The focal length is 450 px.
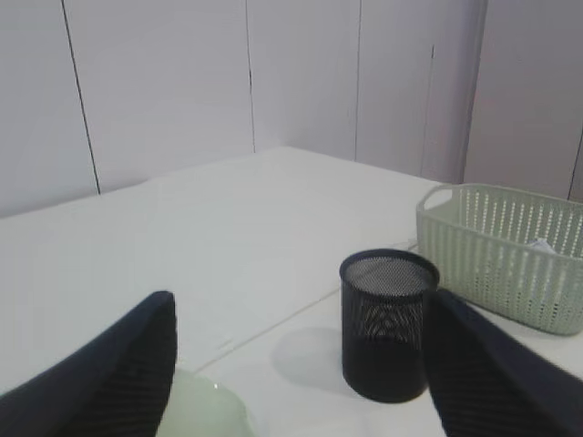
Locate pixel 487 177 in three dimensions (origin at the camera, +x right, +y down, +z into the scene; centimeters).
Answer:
(77.6, -10.5, 179.3)

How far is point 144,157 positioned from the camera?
3.103 feet

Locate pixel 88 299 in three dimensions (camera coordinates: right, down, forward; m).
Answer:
(-0.244, 0.115, 0.541)

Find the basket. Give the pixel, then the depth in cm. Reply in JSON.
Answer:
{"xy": [506, 250], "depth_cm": 44.7}

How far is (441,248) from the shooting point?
50.9 centimetres

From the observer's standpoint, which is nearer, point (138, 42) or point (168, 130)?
point (138, 42)

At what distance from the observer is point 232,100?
104.9 cm

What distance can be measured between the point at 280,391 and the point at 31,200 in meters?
0.661

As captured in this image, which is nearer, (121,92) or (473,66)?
(121,92)

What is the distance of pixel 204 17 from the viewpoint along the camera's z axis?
0.942m

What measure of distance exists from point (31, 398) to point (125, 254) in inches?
23.98

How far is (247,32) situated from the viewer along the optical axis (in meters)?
1.022

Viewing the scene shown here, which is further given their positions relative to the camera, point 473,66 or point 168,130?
point 473,66

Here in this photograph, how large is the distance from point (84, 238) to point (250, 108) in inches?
20.92

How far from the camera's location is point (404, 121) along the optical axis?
1.539 m

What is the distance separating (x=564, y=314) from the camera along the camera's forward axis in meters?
0.436

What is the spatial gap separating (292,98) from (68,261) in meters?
0.720

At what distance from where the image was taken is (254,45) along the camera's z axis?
1045 mm

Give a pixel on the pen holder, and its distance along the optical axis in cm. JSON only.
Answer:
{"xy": [387, 322], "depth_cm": 35.4}
